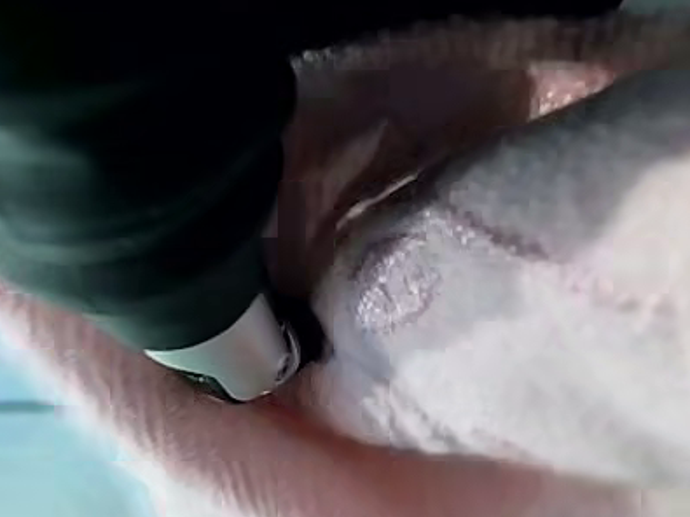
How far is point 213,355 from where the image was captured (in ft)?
0.28

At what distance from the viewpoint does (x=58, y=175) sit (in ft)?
0.18

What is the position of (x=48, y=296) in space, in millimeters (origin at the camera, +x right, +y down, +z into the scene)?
(-38, 5, 72)

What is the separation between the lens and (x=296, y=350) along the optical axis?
0.10m

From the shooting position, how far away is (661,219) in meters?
0.10

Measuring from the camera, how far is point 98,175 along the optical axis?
0.06 metres

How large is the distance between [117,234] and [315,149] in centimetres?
5.5

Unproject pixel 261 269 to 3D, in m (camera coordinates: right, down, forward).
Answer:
(-0.013, 0.002, 0.085)

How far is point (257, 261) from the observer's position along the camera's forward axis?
0.272 ft

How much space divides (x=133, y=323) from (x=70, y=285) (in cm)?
1.1

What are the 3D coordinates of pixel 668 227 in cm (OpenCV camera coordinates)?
(5.7, -0.5, 9.9)

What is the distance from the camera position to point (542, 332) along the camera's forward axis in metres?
0.10

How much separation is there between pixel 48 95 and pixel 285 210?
0.199 ft

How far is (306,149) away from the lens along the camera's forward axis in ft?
0.36

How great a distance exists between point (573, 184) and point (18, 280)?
89 mm

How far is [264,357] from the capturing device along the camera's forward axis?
88 mm
